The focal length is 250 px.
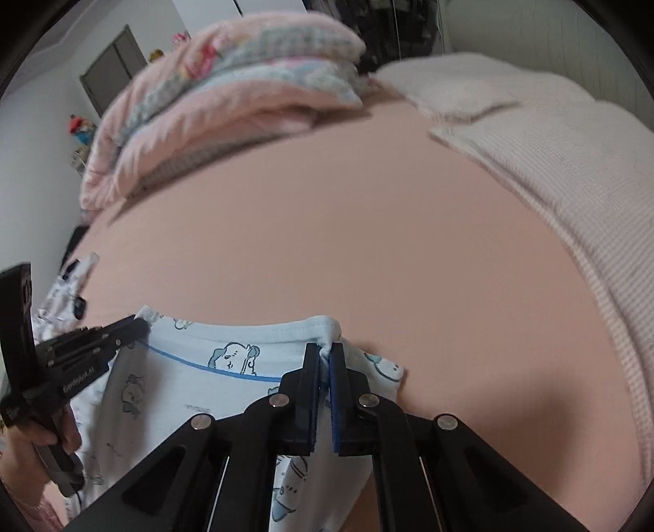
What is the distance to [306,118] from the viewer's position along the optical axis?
423mm

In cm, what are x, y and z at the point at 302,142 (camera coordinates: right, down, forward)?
(-4.3, -24.5, 39.5)

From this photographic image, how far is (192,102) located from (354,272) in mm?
511

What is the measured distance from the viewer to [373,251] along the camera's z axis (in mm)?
200

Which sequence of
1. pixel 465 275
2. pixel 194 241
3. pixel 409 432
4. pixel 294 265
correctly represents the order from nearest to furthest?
pixel 409 432 < pixel 465 275 < pixel 294 265 < pixel 194 241

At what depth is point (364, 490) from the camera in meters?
0.10

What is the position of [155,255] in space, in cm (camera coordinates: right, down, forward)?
(-26.8, -4.2, 32.9)

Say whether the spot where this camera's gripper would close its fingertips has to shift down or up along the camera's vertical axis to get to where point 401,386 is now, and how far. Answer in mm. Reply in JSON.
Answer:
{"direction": "down", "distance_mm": 24}

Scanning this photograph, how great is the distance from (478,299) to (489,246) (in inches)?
1.99

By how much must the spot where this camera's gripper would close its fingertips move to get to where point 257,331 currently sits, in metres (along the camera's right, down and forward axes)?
(-0.046, -0.004, 0.031)

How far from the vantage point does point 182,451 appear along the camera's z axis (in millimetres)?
50

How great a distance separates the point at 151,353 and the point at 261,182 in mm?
274

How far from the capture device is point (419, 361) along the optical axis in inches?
5.42

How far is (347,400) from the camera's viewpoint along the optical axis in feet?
0.26

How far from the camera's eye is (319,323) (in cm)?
13.4

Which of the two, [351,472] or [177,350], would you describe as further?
[177,350]

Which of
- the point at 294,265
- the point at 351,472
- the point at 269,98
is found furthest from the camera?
the point at 269,98

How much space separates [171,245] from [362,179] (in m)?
0.29

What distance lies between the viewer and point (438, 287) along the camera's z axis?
0.533 ft

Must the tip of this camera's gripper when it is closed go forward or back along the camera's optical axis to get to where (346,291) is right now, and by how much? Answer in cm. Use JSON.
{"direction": "forward", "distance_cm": 5.6}

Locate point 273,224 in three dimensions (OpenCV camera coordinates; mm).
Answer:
(-58, -62, 265)

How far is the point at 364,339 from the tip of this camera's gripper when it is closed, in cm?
3.7

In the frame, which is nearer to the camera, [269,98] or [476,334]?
[476,334]

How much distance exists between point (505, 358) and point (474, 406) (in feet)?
0.12

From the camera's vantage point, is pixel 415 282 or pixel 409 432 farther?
pixel 415 282

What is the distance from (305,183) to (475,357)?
267mm

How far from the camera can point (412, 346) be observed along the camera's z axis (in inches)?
5.71
